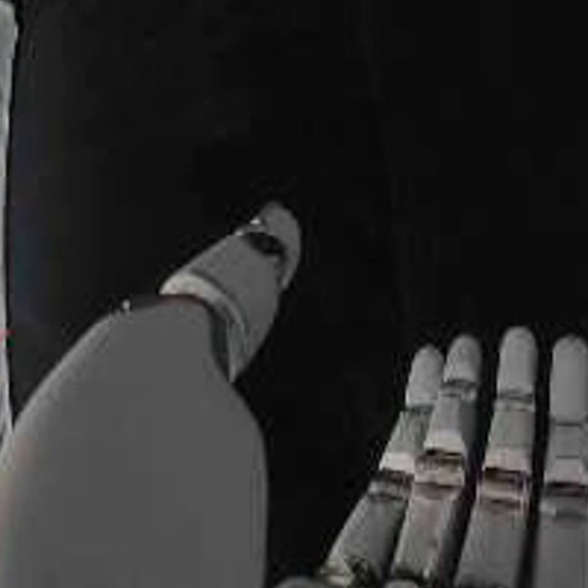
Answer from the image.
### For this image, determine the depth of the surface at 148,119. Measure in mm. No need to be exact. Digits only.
782

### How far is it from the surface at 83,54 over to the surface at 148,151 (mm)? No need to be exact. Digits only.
476

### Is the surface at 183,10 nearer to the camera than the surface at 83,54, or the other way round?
surface at 183,10

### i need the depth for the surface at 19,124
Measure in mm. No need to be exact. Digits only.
1121

